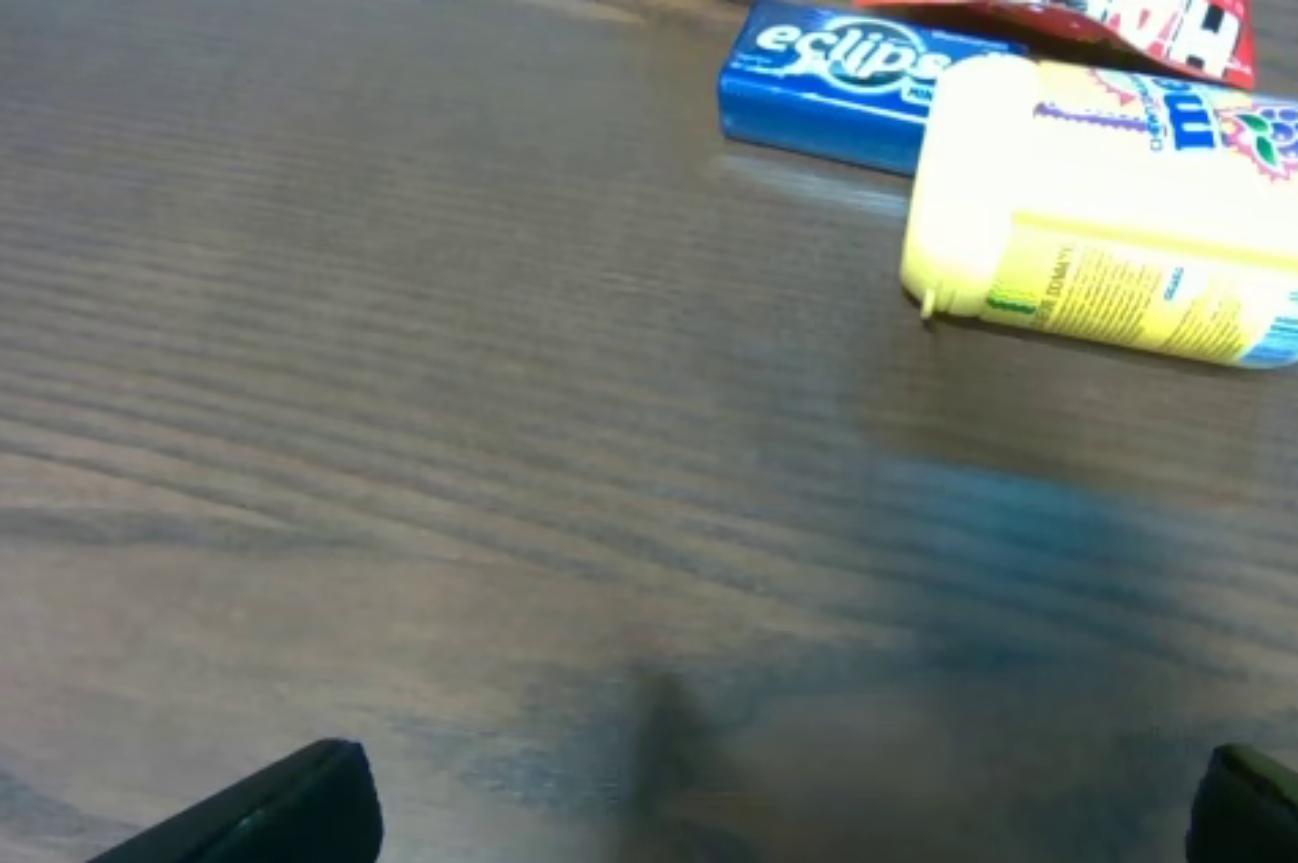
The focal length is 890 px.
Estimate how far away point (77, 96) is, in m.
0.26
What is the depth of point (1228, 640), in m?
0.18
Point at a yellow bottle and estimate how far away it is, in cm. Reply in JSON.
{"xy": [1149, 214], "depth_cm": 17.4}
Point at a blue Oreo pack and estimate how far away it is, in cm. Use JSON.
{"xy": [829, 75], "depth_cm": 23.0}
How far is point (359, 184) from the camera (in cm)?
24.1
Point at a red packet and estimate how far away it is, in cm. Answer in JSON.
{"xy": [1181, 23], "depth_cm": 24.6}
